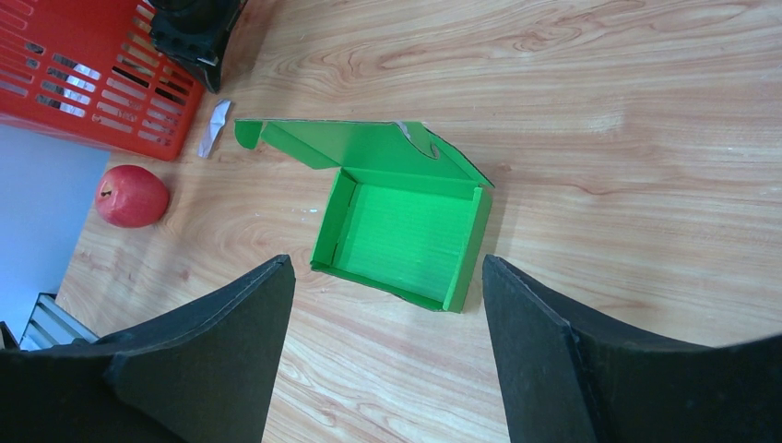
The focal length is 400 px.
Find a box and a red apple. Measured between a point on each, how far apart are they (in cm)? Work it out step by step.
Box: at (400, 237), depth ~ 30.2 cm
Red apple: at (131, 194), depth ~ 46.9 cm
Difference across the image ~ 31.9 cm
Depth difference = 46.9 - 30.2 = 16.7 cm
Distance = sqrt(difference across the image**2 + depth difference**2) = sqrt(31.9**2 + 16.7**2) = 36.0 cm
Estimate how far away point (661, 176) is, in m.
0.22
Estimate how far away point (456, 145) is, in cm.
29.8
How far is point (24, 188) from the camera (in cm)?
63.2
